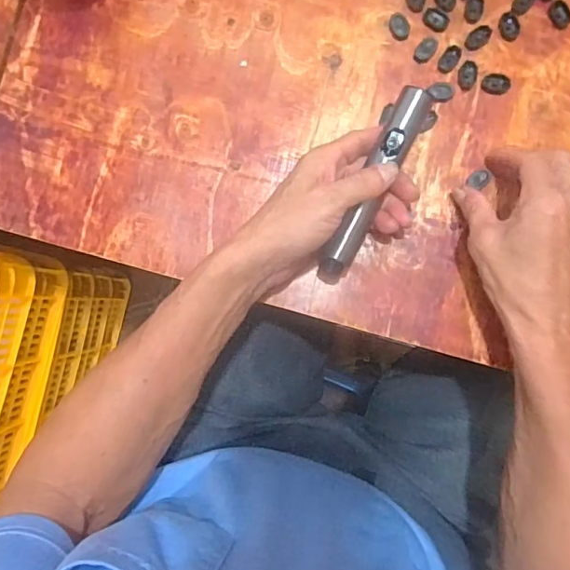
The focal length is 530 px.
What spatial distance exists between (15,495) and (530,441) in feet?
1.171

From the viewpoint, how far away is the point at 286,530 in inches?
13.56

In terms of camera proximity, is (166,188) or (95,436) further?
(166,188)

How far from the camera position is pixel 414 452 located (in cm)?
53.6

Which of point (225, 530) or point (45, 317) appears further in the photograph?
point (45, 317)

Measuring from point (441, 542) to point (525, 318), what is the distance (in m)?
0.247

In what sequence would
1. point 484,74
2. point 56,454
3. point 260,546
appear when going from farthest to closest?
point 484,74, point 56,454, point 260,546

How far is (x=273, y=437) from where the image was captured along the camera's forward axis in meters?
0.524

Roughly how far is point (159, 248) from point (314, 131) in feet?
0.544

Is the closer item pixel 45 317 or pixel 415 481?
pixel 415 481

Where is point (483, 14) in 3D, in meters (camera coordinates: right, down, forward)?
(0.165, -0.225, 0.439)

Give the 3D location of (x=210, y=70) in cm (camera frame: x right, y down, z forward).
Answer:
(-6.6, -18.8, 45.3)

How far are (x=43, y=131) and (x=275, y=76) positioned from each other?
212mm

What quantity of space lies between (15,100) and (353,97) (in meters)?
0.302

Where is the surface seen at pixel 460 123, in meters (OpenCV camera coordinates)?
(0.146, -0.135, 0.443)

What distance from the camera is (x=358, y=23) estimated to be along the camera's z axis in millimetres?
449

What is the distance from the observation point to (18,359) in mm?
746

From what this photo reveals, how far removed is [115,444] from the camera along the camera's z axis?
0.371 m

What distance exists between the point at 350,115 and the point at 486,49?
12.5 cm

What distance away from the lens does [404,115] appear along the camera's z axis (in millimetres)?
395

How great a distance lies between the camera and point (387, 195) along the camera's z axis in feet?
1.371

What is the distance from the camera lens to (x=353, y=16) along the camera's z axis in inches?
17.68

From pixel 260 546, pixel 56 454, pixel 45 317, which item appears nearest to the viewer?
pixel 260 546
